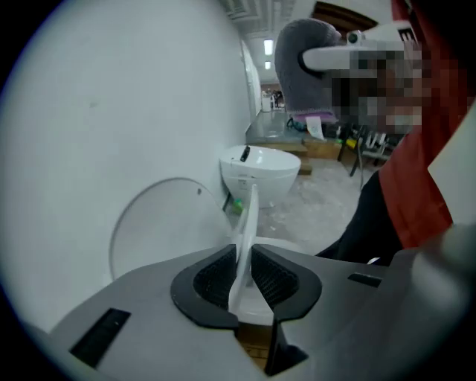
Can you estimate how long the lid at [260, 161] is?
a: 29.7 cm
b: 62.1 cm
b
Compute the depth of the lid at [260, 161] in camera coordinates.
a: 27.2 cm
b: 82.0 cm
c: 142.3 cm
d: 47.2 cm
b
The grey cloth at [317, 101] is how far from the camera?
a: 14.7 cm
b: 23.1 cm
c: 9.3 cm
c
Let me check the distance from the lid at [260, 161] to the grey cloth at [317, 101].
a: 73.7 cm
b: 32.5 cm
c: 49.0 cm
a
